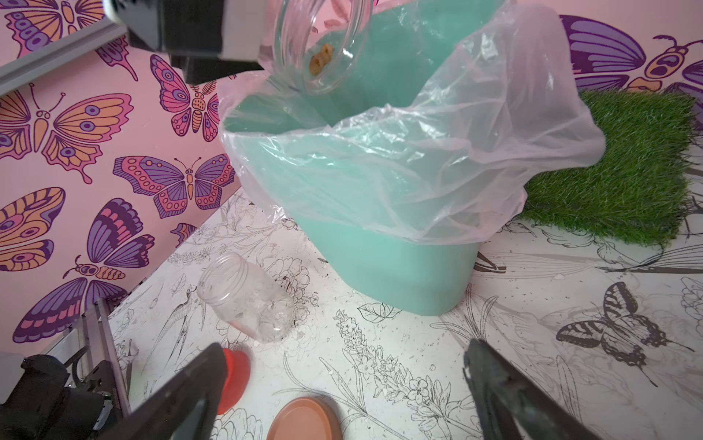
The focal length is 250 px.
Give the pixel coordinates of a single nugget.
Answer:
(321, 59)

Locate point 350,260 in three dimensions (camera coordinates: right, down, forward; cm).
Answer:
(0.5, 4.6, 27.0)

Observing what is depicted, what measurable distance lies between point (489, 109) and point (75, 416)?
1.937 ft

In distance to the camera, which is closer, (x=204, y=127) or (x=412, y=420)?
(x=412, y=420)

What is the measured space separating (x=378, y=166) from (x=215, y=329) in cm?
42.5

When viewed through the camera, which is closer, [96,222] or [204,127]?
[96,222]

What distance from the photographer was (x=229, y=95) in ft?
0.777

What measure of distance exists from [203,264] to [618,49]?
785 mm

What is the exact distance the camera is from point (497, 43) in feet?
0.388

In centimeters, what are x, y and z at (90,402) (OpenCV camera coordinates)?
(-37.9, 26.0, 36.8)

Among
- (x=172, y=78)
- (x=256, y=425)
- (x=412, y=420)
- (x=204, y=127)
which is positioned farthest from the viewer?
(x=204, y=127)

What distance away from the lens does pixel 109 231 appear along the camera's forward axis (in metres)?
0.582

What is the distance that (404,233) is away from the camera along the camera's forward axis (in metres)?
0.156

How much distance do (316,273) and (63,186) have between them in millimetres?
566

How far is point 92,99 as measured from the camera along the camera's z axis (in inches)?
20.20

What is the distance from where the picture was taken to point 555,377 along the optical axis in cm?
23.2

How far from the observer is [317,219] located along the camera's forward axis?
0.213m

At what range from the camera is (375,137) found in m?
0.118
